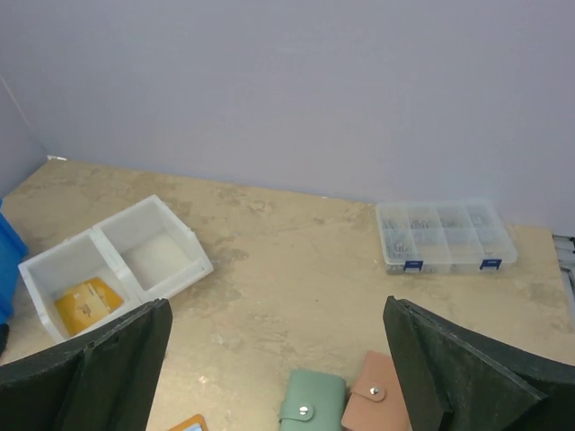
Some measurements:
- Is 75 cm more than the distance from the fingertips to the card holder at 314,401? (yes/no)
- Yes
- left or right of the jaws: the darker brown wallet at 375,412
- Right
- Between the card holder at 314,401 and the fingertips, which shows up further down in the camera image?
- The card holder at 314,401
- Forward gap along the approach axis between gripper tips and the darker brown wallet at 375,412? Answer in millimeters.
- 103 mm
